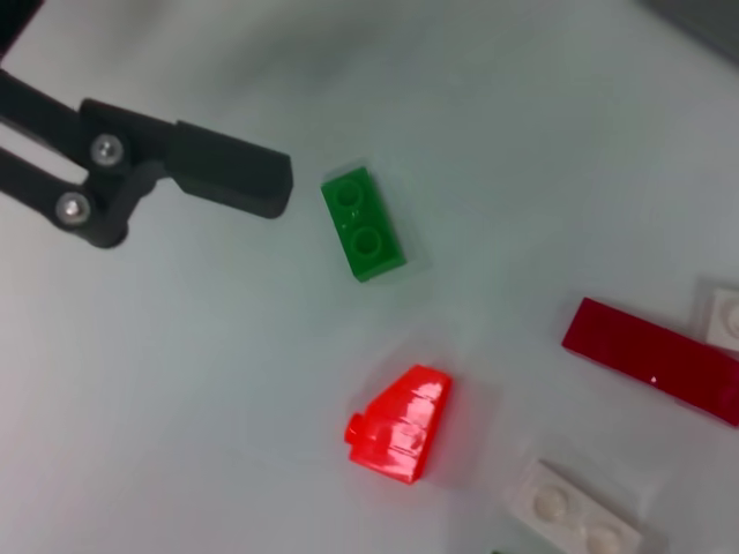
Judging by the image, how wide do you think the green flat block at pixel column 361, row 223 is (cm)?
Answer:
1.6 cm
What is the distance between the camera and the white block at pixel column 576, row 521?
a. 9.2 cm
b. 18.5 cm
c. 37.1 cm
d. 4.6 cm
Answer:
b.
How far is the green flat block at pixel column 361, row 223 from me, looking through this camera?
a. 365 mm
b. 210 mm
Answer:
b.
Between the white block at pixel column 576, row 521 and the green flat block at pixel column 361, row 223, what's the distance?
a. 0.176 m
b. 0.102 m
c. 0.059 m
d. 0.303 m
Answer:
b.
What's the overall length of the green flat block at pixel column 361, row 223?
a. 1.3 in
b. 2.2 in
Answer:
a.
